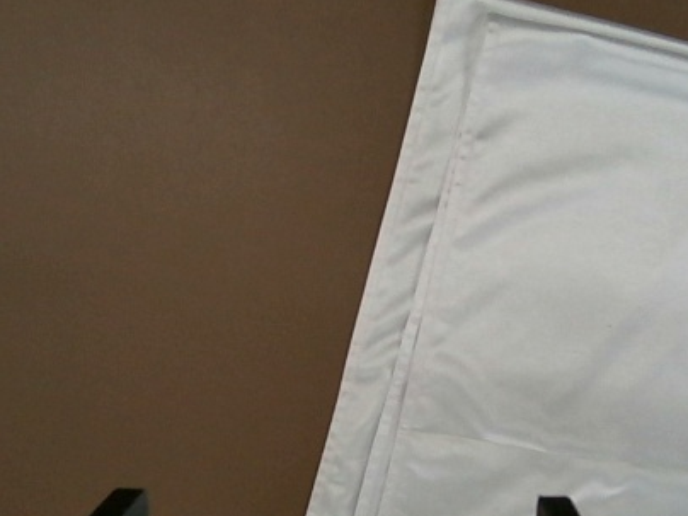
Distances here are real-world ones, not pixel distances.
Distance (the spot at pixel <109, 149>, the spot at pixel <377, 206>): 22.7 centimetres
Distance (the spot at pixel <280, 218>, the spot at pixel <254, 477>): 23.0 centimetres
Distance (the spot at pixel <441, 370>, the spot at pixel <186, 4>): 37.1 centimetres
the spot at pixel <186, 4> depth from viewpoint: 54.8 centimetres
estimated depth of the spot at pixel <109, 149>: 56.2 centimetres
the spot at pixel <254, 477> depth from viewpoint: 58.4 centimetres
